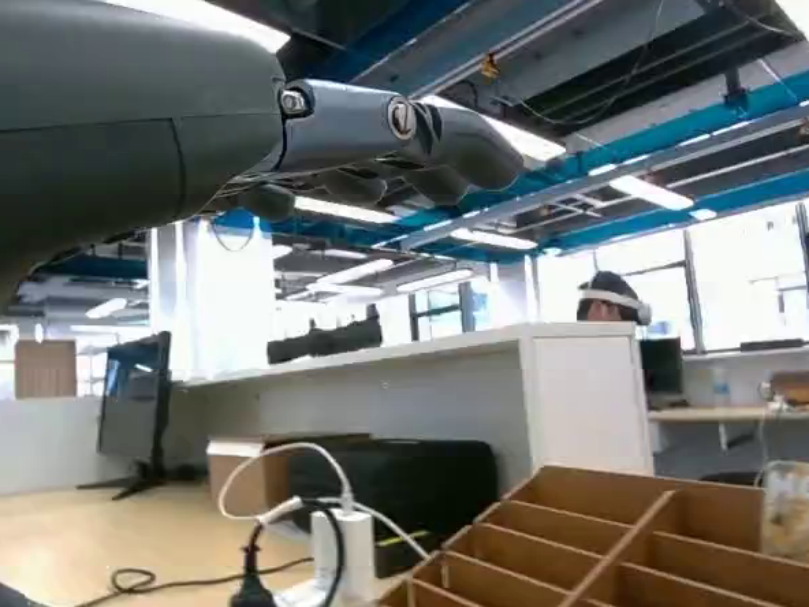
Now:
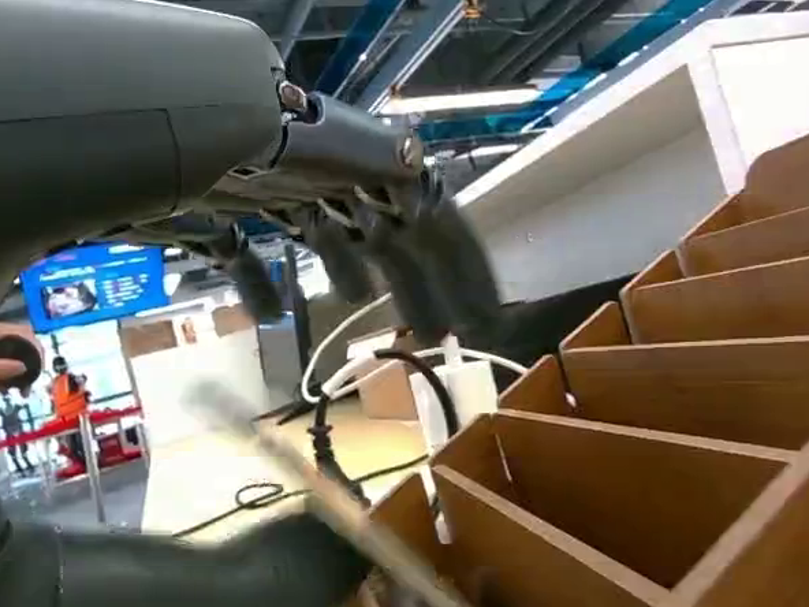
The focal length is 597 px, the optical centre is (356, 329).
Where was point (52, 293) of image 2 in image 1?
out of view
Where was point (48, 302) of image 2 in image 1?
out of view
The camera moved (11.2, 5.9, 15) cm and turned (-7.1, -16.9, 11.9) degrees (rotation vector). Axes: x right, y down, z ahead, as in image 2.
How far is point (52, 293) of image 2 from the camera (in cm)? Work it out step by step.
In image 1: out of view, so can't triangulate
Estimated depth ~ 557.0 cm
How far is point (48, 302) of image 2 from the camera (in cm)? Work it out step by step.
In image 1: out of view, so can't triangulate
Estimated depth ~ 556.0 cm
